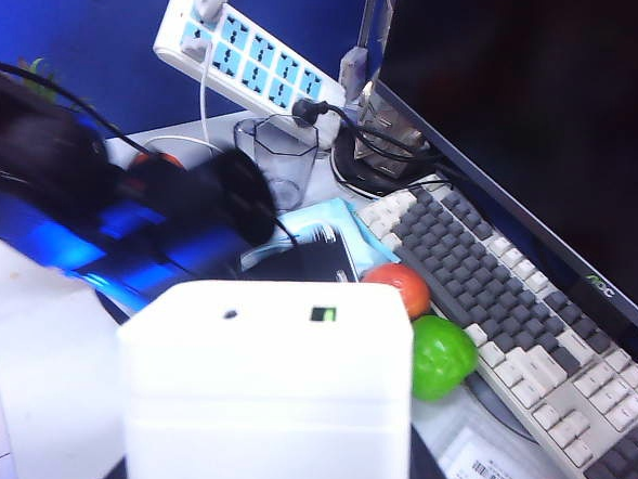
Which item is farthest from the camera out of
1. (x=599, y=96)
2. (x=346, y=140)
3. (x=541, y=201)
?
(x=346, y=140)

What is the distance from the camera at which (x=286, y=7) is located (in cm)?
68.0

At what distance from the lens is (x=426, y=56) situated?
0.460 meters

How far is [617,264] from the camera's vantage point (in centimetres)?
37.5

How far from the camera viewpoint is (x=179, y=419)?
0.072m

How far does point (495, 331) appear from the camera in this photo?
50.6cm

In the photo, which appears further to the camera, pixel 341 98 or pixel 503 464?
pixel 341 98

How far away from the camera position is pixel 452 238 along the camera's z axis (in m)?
0.574

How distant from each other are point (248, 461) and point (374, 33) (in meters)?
0.787

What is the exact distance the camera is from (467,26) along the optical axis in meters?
0.406

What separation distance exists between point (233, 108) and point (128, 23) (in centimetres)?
20.3

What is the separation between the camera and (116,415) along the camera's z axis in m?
0.454

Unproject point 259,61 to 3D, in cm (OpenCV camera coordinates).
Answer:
(-7.7, -23.0, 63.5)

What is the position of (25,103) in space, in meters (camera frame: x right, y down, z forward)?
(-0.143, -0.067, 0.244)

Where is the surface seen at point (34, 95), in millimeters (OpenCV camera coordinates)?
(-143, -72, 250)

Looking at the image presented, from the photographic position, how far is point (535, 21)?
0.354 m

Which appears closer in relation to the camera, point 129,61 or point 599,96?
point 599,96

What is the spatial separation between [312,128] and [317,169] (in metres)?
0.063

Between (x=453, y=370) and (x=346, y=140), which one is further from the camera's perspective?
(x=346, y=140)

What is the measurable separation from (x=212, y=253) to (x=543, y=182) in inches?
11.46

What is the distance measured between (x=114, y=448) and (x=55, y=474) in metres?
0.047

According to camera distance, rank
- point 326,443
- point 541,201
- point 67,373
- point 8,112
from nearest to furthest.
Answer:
point 326,443, point 8,112, point 541,201, point 67,373

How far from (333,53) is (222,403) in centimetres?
78.3
